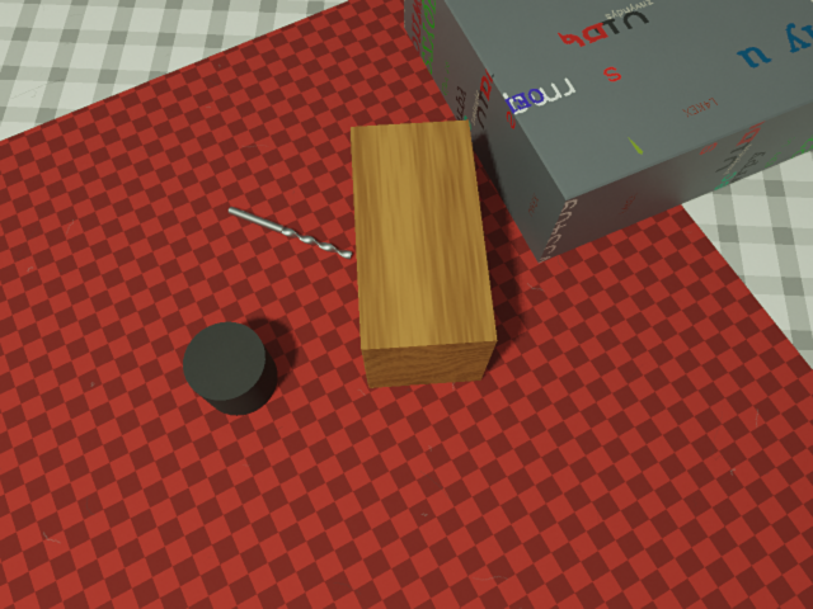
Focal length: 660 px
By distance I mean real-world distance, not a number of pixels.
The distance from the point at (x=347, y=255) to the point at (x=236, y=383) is 8 centimeters.
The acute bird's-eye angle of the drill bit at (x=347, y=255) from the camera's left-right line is 23°.
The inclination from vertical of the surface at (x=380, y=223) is 90°.
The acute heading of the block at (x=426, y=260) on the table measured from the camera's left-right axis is 86°.
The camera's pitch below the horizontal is 68°.
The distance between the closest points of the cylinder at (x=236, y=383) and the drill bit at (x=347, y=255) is 5 centimeters.
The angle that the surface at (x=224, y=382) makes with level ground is 0°.
